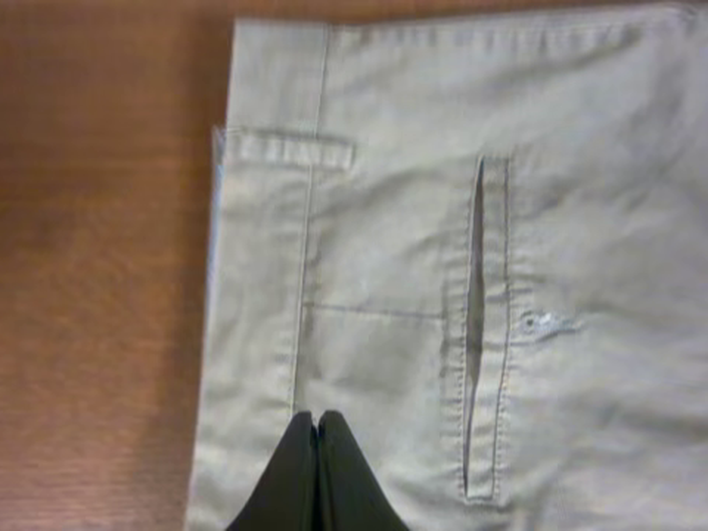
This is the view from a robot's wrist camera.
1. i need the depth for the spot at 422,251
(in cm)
22.1 cm.
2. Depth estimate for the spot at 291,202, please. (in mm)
It's about 219 mm away.
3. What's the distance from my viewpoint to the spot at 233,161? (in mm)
That's 220 mm.
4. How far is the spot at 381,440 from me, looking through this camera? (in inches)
That's 8.3 in.
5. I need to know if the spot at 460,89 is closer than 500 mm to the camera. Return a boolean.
true
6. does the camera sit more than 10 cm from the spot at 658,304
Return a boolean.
true
